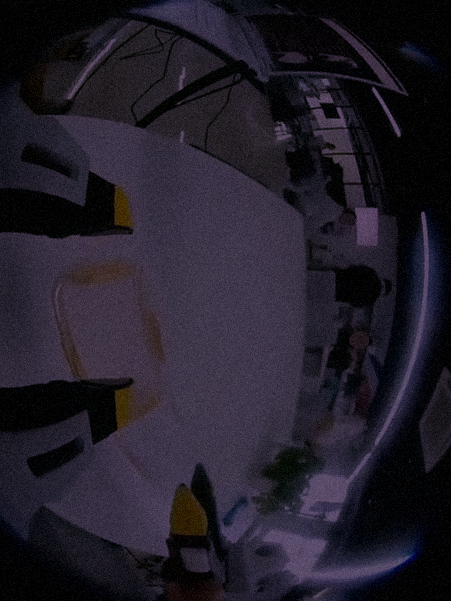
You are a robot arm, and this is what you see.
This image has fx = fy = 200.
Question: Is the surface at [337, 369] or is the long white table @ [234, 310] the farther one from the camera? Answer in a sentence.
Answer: Of the pair the surface at [337, 369] and the long white table @ [234, 310], the one farther out is the surface at [337, 369].

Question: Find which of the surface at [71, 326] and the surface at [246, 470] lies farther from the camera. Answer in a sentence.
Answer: Between the surface at [71, 326] and the surface at [246, 470], the one lying at greater depth is the surface at [246, 470].

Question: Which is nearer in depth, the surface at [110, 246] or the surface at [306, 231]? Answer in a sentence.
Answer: Weighing the surface at [110, 246] against the surface at [306, 231] for camera distance, the nearer is the surface at [110, 246].

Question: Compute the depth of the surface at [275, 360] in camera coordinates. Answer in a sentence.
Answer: The distance from the camera to the surface at [275, 360] is 64.3 centimetres.

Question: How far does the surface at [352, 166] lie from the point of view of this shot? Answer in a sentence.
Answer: From the viewpoint of this photo, the surface at [352, 166] is 296.8 centimetres away.

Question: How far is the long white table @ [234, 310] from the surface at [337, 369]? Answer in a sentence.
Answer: distance from the long white table @ [234, 310] to the surface at [337, 369] is roughly 411.0 centimetres

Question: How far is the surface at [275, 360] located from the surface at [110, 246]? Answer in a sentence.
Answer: The estimated distance from the surface at [110, 246] to the surface at [275, 360] is 59.9 centimetres.

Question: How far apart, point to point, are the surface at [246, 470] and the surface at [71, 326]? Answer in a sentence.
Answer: In the real scene, the surface at [246, 470] and the surface at [71, 326] are separated by 77.4 centimetres, point to point.

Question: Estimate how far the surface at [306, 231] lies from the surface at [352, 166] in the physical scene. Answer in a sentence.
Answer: The estimated distance from the surface at [306, 231] to the surface at [352, 166] is 332.6 centimetres.

